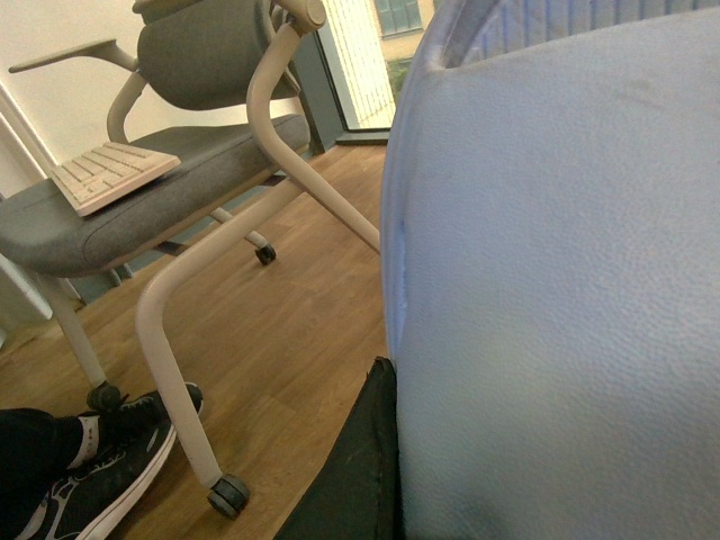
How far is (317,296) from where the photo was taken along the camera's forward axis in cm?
103.8

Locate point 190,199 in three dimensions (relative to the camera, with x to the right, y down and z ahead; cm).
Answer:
(-22.1, -10.1, 58.7)

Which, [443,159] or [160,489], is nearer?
[443,159]

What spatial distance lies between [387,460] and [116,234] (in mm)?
568

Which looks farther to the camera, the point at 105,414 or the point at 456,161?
the point at 105,414

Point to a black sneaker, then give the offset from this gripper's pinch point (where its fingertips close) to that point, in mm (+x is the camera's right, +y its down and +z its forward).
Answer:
(101,474), offset (-398, 276, 569)

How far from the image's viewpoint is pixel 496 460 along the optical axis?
65 mm

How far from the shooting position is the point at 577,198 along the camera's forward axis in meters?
0.063

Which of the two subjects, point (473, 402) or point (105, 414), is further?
point (105, 414)

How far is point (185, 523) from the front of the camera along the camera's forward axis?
0.644m

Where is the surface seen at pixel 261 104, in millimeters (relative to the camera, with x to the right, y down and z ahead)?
(-126, -221, 574)

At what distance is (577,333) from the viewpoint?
0.061 m

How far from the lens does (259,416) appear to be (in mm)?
777

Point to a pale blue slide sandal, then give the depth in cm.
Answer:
(552, 280), 6.2 cm

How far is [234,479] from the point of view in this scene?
2.173ft

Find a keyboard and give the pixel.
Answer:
(111,174)

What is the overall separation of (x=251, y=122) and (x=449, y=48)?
21.50 inches

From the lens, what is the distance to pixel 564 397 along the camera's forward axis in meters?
0.061

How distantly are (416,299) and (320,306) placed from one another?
935mm

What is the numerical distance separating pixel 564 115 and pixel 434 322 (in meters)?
0.037

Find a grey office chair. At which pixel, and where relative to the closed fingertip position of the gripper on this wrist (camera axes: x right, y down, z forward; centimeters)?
(169,191), offset (-25.3, -13.0, 47.2)
